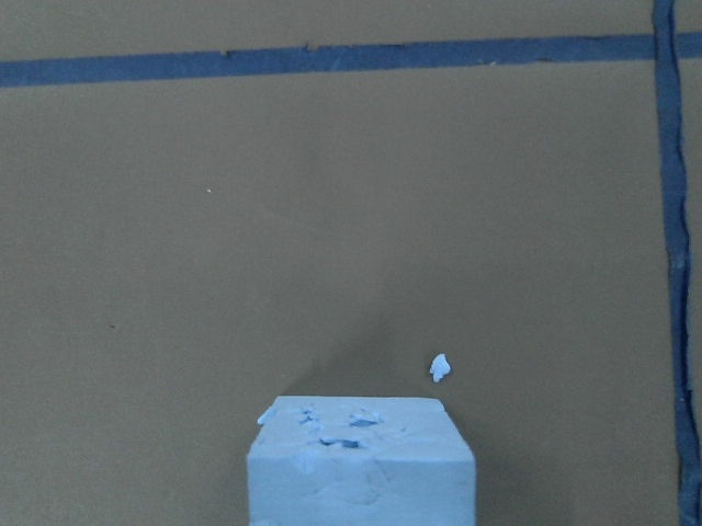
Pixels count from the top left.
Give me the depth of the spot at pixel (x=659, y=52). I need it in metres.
0.195 metres.
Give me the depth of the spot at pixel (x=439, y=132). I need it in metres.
0.194 metres.
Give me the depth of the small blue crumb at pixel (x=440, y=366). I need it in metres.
0.193 metres.
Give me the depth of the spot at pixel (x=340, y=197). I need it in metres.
0.194 metres.
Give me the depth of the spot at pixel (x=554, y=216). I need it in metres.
0.194 metres.
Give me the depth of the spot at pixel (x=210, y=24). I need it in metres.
0.193 metres.
